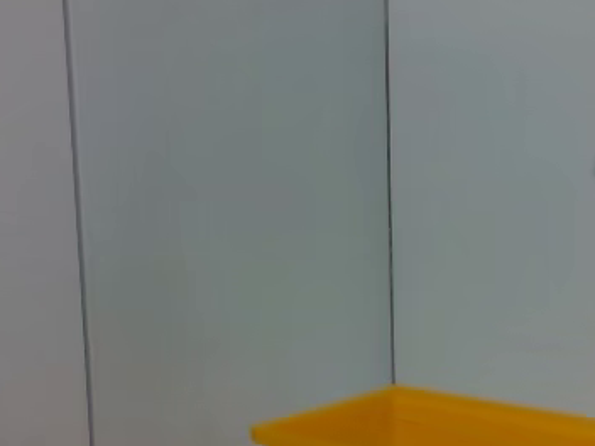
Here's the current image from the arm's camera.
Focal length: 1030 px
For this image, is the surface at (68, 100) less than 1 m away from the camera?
yep
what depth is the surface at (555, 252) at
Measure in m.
0.894 m
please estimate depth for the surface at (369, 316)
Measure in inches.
36.6 in
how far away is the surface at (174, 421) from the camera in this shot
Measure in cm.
69.5 cm
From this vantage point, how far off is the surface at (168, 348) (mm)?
688 mm
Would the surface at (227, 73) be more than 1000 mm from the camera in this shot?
nope
